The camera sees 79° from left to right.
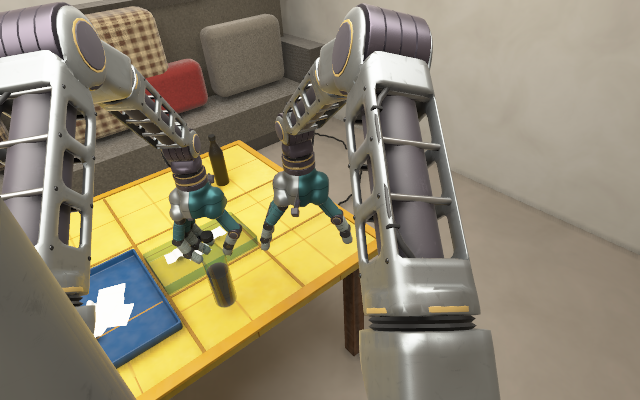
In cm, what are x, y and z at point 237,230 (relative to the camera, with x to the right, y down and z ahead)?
(-23.3, 8.6, 110.7)

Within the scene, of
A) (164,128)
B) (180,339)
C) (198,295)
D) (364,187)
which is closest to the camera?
(164,128)

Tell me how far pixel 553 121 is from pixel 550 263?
877 mm

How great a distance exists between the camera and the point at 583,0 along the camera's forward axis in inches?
81.23

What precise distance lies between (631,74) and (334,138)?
2.24 metres

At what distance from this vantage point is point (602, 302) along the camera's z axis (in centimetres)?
212.3

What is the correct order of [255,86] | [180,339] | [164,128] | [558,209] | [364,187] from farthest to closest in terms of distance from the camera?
[255,86]
[364,187]
[558,209]
[180,339]
[164,128]

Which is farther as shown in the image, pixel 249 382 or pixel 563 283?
pixel 563 283

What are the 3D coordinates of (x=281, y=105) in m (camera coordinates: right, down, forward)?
(-0.358, -0.878, 3.644)

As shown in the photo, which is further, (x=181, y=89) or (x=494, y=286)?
(x=181, y=89)

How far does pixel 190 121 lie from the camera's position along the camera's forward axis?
130.03 inches

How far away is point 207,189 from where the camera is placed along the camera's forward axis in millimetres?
1031

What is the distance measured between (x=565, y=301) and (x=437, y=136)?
7.137ft

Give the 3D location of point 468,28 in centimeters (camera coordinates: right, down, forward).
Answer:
(99.0, -114.3, 261.3)

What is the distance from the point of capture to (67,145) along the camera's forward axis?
459 millimetres

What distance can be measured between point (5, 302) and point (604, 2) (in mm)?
2647

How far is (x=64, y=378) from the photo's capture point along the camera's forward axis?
0.14 metres

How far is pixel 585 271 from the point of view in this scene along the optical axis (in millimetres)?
2302

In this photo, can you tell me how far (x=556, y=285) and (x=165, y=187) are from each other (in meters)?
2.20

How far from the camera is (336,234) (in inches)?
62.29

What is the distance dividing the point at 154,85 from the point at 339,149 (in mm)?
1636

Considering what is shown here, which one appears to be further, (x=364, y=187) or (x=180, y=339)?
(x=364, y=187)

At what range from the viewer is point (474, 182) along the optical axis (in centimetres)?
308.2
